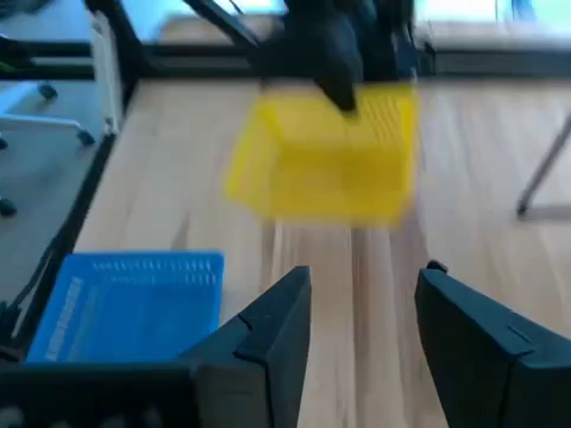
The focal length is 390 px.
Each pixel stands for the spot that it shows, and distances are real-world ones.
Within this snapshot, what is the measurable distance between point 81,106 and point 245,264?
1.768 meters

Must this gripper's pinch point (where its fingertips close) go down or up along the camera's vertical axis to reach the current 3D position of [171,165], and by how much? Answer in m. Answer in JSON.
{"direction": "up", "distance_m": 0.080}

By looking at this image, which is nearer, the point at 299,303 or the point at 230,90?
the point at 299,303

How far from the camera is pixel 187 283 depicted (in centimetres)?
41.4

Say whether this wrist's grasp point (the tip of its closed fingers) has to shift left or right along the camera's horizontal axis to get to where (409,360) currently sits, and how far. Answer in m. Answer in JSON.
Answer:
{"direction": "right", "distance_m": 0.096}

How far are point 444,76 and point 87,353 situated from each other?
566mm

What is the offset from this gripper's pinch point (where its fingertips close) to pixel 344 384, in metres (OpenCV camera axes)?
(0.032, 0.139, 0.246)

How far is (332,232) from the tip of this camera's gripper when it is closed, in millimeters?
332

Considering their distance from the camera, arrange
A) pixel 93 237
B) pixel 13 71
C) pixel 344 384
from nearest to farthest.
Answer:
pixel 344 384, pixel 93 237, pixel 13 71

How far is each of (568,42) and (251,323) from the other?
73.4 centimetres

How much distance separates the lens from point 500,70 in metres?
0.540

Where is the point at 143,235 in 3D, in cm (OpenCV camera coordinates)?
(-15.9, 2.5, 45.9)

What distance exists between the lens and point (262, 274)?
16.53 inches

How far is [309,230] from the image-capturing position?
44.2 centimetres

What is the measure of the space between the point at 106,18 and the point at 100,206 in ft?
0.796

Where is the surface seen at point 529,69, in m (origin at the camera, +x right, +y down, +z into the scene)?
(0.365, -0.216, 0.538)

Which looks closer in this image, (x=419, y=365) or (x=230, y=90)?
(x=419, y=365)

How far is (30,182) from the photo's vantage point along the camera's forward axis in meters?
1.768

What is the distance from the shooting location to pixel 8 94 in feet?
5.964

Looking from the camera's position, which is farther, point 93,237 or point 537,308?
point 93,237

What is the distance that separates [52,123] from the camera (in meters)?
1.754

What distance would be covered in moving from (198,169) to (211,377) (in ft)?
1.585

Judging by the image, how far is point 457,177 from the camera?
18.10 inches

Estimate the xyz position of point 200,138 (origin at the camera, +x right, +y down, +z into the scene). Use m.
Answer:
(-0.111, -0.101, 0.531)

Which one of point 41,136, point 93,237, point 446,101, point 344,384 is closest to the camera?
point 344,384

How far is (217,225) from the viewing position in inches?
18.00

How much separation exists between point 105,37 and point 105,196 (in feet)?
0.680
